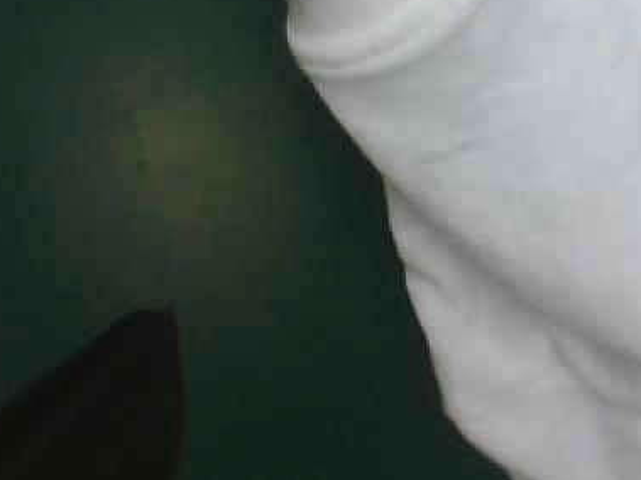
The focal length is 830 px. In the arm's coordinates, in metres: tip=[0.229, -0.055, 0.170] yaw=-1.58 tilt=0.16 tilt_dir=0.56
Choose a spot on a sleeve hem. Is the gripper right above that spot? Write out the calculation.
Sleeve hem: pixel (401, 5)
Where the gripper would land: (460, 208)
Error right in the image: about -0.012 m
Error up in the image: about 0.047 m
Image right, in the arm's axes = (cos(yaw), sin(yaw)) = (cos(-1.58), sin(-1.58)) = (-0.009, -1.000)
Image up, in the arm's axes = (-sin(yaw), cos(yaw)) = (1.000, -0.009)
Move = error right * image right + error up * image up = -0.012 * (-0.009, -1.000) + 0.047 * (1.000, -0.009) = (0.047, 0.012) m
Target = tip + move = (0.229, -0.055) + (0.047, 0.012) = (0.276, -0.043) m
Distance to move = sqrt(0.047^2 + 0.012^2) = 0.049 m
Lined up (within 0.02 m)? 0.049 >= 0.02, so no
